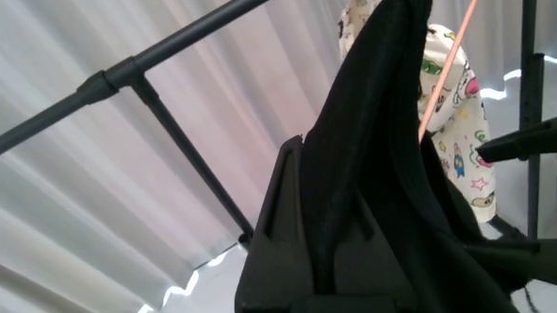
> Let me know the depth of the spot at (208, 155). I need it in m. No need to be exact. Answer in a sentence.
In this image, the depth of the spot at (208, 155) is roughly 1.23 meters.
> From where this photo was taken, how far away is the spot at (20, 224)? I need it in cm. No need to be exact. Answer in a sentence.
Seen from the camera, the spot at (20, 224) lies at a depth of 104 centimeters.
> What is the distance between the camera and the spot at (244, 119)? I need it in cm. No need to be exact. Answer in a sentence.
The estimated depth of the spot at (244, 119) from the camera is 121 centimeters.
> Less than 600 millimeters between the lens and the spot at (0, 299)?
no
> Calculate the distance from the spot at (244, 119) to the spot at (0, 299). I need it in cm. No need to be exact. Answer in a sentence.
The Euclidean distance from the spot at (244, 119) to the spot at (0, 299) measures 114 centimeters.
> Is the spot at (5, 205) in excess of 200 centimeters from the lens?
no
